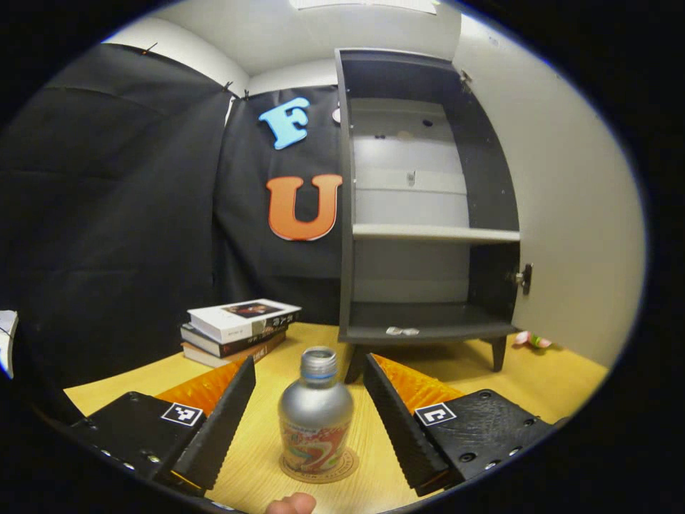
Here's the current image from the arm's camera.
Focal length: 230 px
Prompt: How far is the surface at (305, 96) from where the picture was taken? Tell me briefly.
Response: 35.8in or so.

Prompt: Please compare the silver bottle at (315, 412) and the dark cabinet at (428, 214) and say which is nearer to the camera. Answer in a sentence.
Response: The silver bottle sits closer.

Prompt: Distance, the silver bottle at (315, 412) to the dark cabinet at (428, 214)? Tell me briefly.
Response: Roughly 23.8in in a straight line.

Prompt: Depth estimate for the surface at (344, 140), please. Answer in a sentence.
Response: It's about 14.6in away.

